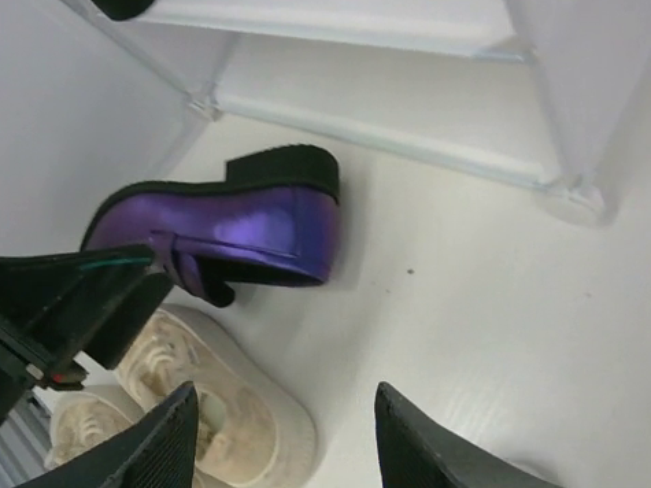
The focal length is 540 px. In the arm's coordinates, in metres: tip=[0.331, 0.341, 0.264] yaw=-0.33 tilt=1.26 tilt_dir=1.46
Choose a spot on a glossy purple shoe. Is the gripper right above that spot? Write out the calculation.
Glossy purple shoe: pixel (262, 226)
Where the gripper would land: (505, 454)
Gap right in the picture ≈ -0.143 m
Gap up in the picture ≈ 0.175 m
Picture right, in the arm's axes = (cos(yaw), sin(yaw)) = (cos(-0.33), sin(-0.33)) = (0.946, -0.324)
Picture up, in the arm's axes = (-sin(yaw), cos(yaw)) = (0.324, 0.946)
Move = gap right · picture right + gap up · picture up = -0.143 · (0.946, -0.324) + 0.175 · (0.324, 0.946) = (-0.079, 0.212) m
Goal = tip + move = (0.331, 0.341) + (-0.079, 0.212) = (0.252, 0.553) m
Distance to move = √((-0.079)² + 0.212²) = 0.226 m
Lined up (within 0.02 m)? 0.226 ≥ 0.02, so no
